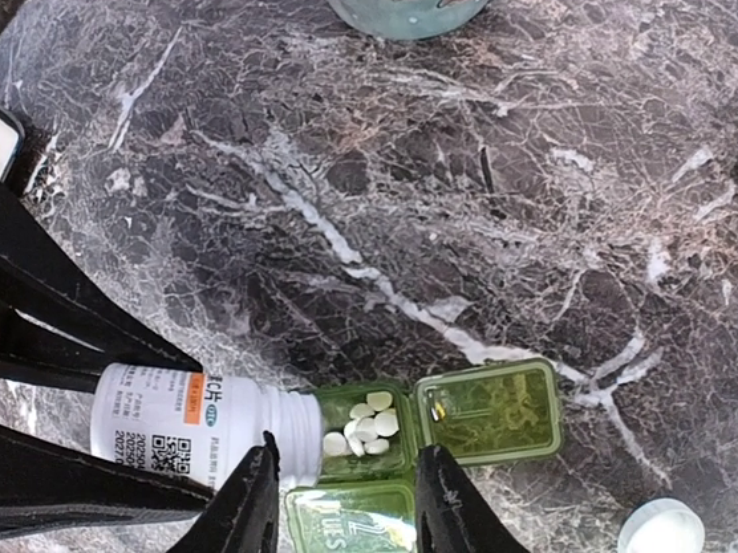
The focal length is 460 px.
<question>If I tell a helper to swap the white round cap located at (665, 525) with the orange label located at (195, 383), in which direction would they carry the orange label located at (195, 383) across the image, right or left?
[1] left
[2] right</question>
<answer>[2]</answer>
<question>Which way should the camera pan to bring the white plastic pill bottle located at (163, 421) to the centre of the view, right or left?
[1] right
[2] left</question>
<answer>[2]</answer>
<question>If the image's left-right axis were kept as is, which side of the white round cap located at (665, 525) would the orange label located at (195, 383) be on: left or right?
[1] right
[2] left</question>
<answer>[2]</answer>
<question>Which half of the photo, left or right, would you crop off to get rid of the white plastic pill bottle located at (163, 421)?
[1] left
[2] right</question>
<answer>[1]</answer>
